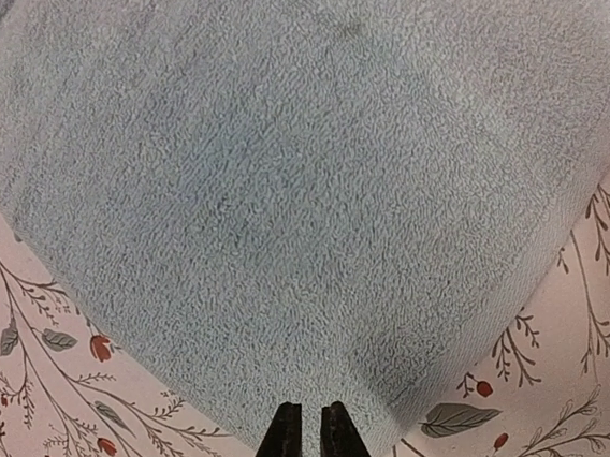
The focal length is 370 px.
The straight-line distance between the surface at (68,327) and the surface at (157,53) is 12.4 centimeters.
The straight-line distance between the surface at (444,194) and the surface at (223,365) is 10.1 centimeters.
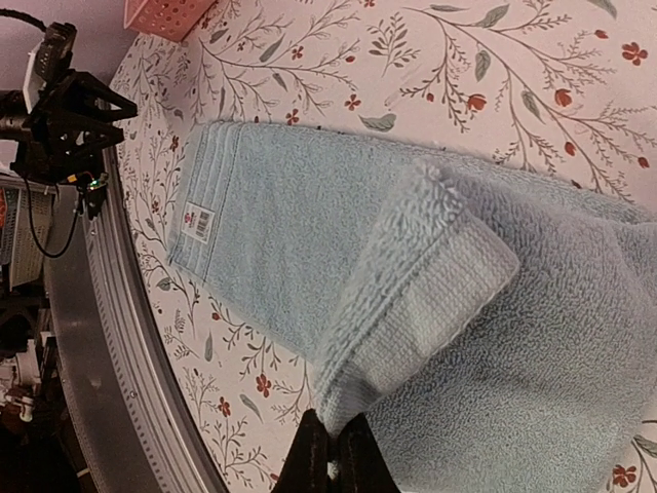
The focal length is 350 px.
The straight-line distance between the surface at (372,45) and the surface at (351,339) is 22.3 centimeters.
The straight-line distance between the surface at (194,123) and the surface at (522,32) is 31.9 centimeters.
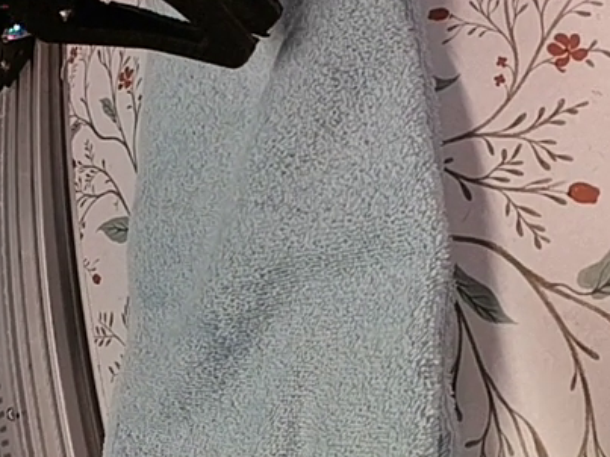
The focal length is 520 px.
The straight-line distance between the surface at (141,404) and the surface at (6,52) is 39.4 centimeters.
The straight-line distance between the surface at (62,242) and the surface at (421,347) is 25.9 centimeters.
